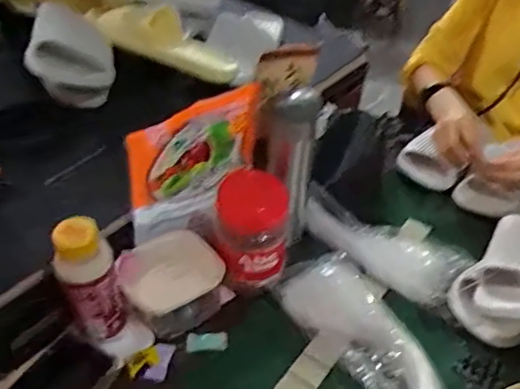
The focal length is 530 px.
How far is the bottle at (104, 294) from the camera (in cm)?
55.4
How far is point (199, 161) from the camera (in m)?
0.62
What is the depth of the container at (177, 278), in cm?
64.7
